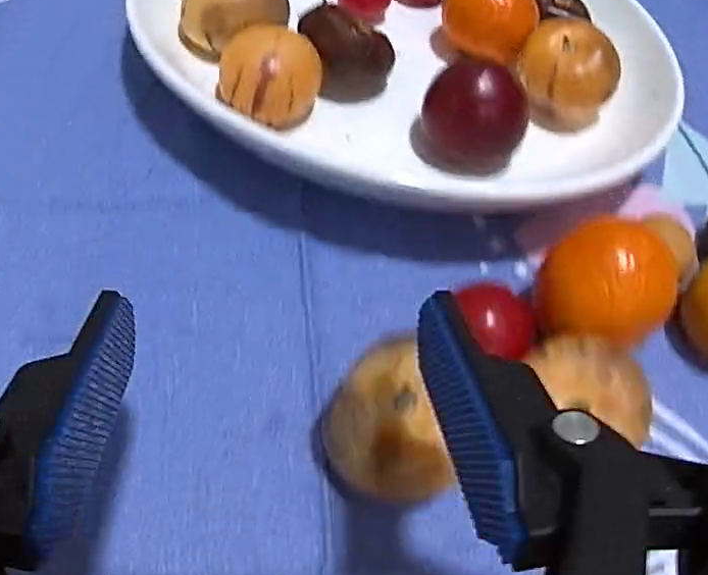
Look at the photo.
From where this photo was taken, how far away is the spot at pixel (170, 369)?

17.4 cm

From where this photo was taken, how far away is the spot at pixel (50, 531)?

7.0 cm

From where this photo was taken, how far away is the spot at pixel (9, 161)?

20.5 cm

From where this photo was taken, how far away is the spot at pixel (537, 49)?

23.6 cm

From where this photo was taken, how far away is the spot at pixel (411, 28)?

28.7 cm

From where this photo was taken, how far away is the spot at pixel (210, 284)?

19.3 cm

